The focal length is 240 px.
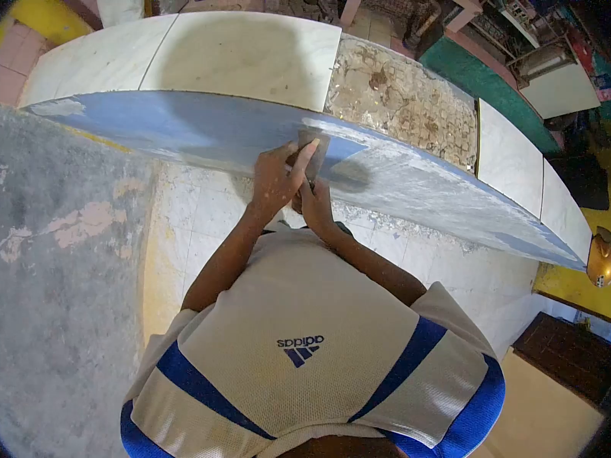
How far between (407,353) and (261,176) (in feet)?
1.032

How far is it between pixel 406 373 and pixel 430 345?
0.047m

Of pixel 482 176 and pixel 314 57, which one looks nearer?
pixel 314 57

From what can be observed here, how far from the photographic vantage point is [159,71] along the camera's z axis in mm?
258

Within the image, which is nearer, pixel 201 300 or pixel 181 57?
pixel 181 57

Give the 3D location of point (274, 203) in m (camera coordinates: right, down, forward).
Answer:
(-0.049, -0.041, 0.371)

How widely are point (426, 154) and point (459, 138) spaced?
89mm

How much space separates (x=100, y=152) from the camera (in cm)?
72.3

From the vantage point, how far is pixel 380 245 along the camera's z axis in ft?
5.317

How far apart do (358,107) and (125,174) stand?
1.283 meters

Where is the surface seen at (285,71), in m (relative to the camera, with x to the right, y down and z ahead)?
(-0.026, -0.226, 0.282)

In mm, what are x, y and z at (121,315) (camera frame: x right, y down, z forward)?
(-1211, 579, 1126)

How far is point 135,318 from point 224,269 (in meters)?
1.658

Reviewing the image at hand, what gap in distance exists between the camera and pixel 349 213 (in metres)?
1.576

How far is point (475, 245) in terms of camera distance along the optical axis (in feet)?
5.728

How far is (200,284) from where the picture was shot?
1.240 feet

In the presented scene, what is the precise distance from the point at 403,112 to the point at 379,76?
0.073 metres

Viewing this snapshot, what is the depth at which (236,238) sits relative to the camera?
37.6 centimetres

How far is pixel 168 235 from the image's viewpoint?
1452mm

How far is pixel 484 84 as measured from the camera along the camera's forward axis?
50.62 inches
